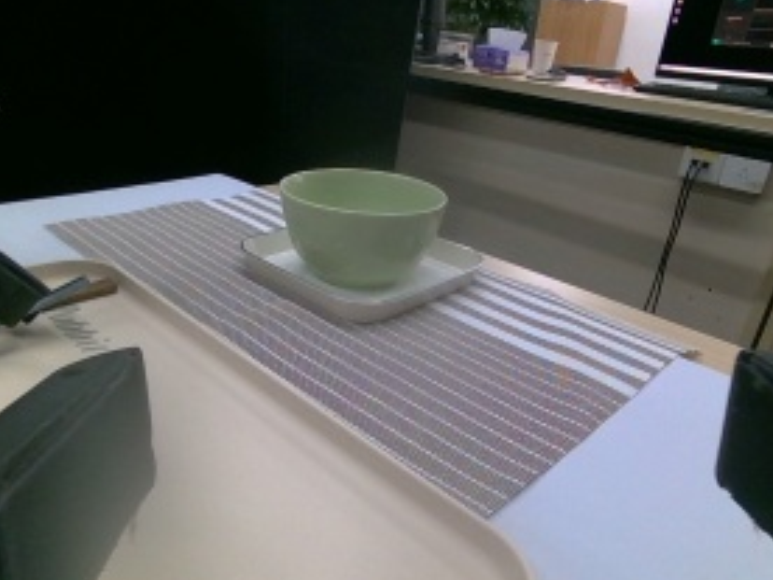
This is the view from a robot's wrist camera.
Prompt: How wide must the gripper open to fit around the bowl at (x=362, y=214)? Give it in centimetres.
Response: The bowl at (x=362, y=214): about 10.4 centimetres.

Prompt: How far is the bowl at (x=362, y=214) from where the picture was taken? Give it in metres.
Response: Around 0.386 metres.

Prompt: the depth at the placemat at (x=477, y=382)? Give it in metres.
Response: The camera is 0.346 metres from the placemat at (x=477, y=382).

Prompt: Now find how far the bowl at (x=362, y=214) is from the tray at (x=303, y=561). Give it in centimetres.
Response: Estimated: 22.9 centimetres.

